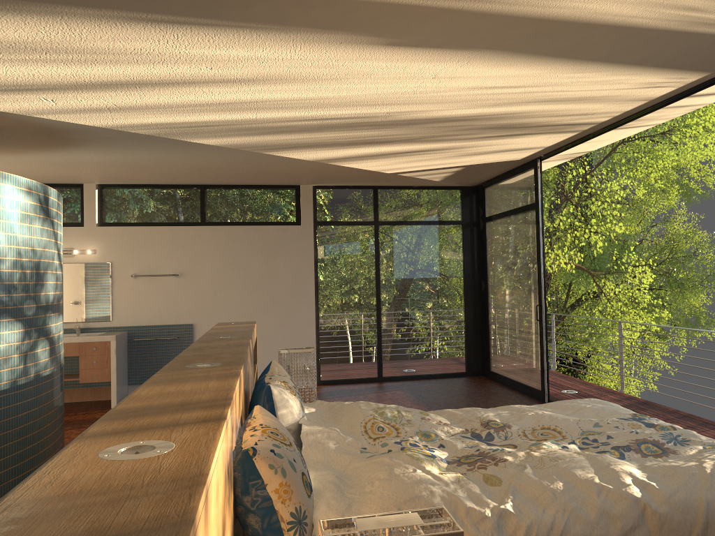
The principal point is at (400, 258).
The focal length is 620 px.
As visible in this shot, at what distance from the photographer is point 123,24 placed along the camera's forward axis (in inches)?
65.1

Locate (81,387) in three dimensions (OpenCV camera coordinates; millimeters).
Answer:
(-3595, 1451, 6944)

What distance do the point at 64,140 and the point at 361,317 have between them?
5.08 meters

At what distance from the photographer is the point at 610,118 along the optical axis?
15.2 ft

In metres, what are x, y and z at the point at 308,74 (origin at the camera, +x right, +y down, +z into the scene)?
(-0.35, -0.70, 2.34)

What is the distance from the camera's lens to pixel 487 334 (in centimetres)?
783

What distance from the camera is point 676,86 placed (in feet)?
12.7

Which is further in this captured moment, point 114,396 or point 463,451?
point 114,396

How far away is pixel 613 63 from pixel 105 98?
7.46 ft

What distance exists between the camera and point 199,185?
7384 millimetres

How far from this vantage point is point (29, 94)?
204 cm

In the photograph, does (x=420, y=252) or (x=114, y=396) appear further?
(x=420, y=252)

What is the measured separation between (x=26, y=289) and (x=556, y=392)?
5.53 metres

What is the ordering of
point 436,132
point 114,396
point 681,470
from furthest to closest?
1. point 114,396
2. point 436,132
3. point 681,470

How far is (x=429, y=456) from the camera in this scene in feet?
7.39

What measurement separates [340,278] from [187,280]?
1.81 m

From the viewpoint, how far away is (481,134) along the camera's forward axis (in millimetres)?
4330

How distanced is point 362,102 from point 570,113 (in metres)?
1.82

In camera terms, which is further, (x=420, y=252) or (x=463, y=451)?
(x=420, y=252)

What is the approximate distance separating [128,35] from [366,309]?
6.20 metres

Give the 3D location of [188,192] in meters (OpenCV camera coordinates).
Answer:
(-2.53, -0.79, 7.36)

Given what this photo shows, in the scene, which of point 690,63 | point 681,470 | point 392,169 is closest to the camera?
point 681,470

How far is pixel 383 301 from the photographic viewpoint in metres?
7.83
